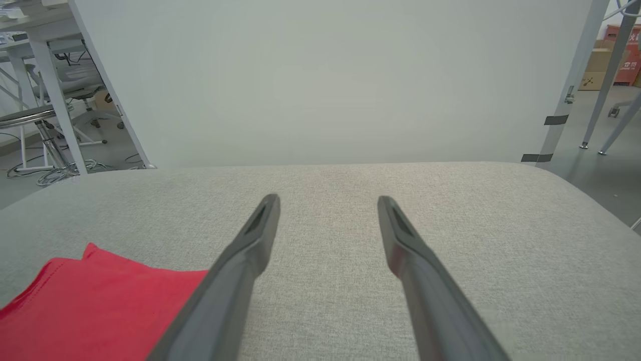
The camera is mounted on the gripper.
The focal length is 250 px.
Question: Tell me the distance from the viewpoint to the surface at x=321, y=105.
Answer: ~632 mm

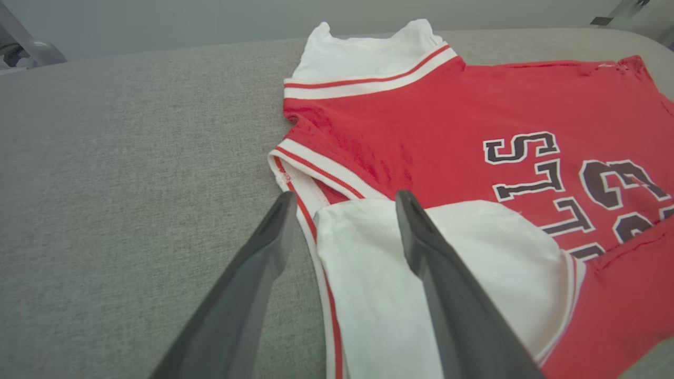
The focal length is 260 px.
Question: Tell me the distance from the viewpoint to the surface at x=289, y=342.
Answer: ~128 mm

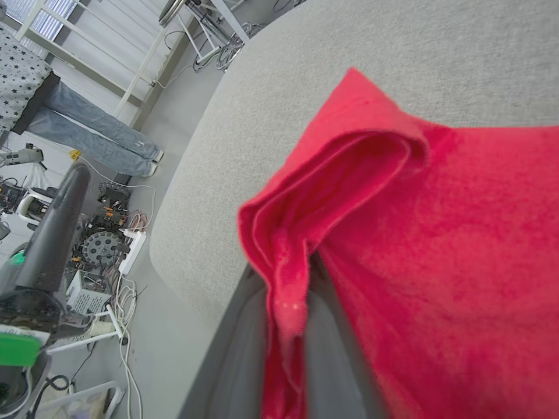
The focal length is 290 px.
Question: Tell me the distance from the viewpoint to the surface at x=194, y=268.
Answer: ~373 mm

